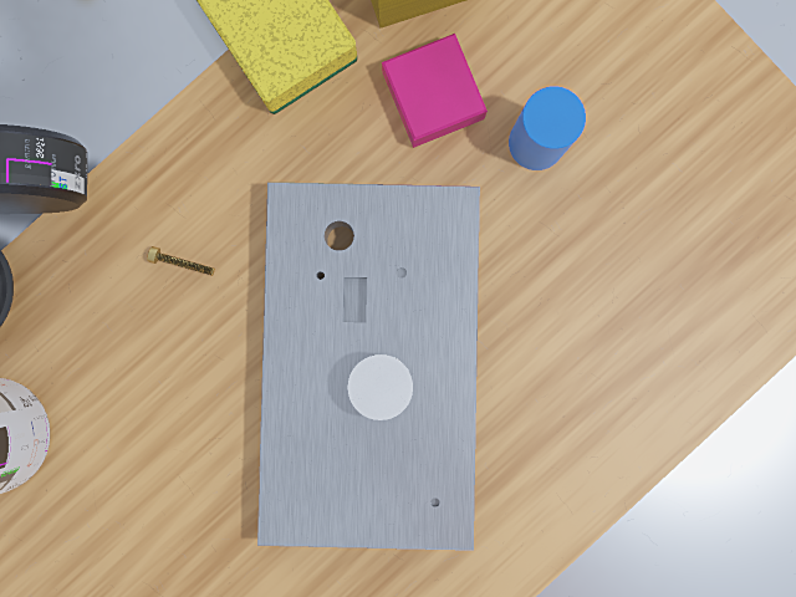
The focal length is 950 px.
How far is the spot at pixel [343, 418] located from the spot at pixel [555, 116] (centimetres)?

19.9 centimeters

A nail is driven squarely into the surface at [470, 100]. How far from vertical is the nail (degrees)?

0 deg

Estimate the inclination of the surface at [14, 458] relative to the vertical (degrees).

0 deg

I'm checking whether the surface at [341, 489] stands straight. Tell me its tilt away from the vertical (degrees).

90 deg

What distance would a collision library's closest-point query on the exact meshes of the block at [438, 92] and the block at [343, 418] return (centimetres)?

2.6 centimeters

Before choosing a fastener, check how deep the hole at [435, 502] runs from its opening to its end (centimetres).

0.5 centimeters

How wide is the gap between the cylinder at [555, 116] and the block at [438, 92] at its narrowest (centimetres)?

1.7 centimeters

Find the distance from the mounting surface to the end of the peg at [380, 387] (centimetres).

2.5 centimeters

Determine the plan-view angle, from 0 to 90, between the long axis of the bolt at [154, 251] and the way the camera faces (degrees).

75 deg

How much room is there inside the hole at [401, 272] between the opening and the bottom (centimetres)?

0.4 centimeters

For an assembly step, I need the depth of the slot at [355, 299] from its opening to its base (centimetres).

1.1 centimeters

